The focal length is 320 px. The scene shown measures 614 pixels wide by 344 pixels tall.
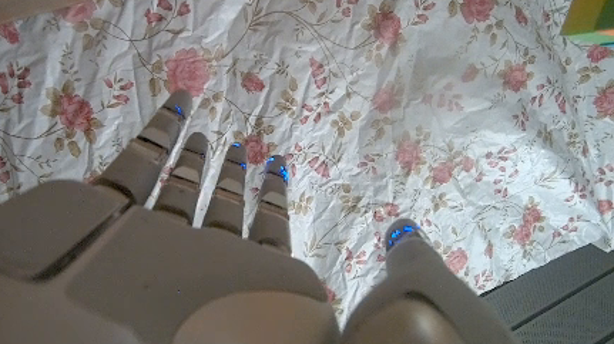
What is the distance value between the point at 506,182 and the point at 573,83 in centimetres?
25.7

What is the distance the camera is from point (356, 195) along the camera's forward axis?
700 millimetres

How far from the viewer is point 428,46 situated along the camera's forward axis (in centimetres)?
66.2

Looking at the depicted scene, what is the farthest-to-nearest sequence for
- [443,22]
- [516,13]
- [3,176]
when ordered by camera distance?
[516,13]
[443,22]
[3,176]

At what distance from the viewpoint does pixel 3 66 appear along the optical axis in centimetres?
41.3

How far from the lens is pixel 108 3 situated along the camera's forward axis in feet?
1.47

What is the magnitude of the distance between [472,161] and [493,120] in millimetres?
89

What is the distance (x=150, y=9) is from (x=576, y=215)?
1.08 meters

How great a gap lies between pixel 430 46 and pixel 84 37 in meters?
0.63

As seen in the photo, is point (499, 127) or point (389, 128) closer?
point (389, 128)

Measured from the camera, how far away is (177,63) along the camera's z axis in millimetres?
509

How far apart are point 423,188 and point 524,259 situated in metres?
0.41

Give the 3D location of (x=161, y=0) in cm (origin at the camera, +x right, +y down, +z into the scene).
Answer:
(-23.9, -26.1, 47.9)

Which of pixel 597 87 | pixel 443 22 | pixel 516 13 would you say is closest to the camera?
pixel 443 22

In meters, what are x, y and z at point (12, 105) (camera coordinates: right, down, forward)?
(-0.464, -0.096, 0.429)

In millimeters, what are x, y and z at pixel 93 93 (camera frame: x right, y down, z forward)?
(-352, -120, 469)

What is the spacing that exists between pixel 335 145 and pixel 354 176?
0.08m

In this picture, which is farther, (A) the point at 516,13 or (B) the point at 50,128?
(A) the point at 516,13

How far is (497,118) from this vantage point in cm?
74.6

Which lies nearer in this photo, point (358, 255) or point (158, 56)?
point (158, 56)

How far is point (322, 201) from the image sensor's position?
684 mm

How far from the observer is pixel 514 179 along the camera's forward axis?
837 millimetres

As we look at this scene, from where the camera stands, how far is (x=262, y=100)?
1.908 ft
